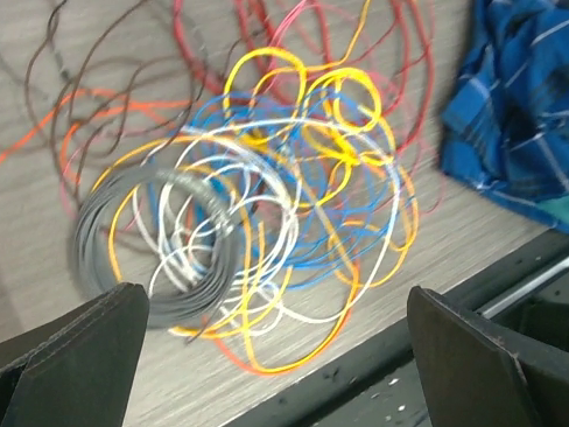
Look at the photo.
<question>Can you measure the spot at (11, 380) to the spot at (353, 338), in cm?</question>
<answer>I get 36.9 cm.</answer>
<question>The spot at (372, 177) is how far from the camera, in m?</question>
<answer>0.435 m from the camera.</answer>
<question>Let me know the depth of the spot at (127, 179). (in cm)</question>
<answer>Around 32.6 cm.</answer>
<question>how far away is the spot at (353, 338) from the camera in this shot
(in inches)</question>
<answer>Estimated at 16.3 in.</answer>
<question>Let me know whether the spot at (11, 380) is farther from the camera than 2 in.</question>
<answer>yep</answer>
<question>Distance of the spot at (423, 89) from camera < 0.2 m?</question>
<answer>nope</answer>
